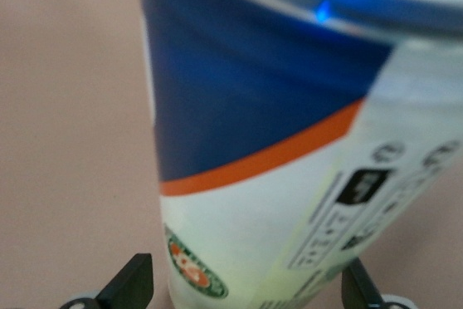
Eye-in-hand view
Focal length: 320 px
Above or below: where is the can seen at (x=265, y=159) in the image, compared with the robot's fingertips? above
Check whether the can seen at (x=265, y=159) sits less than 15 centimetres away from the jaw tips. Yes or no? yes
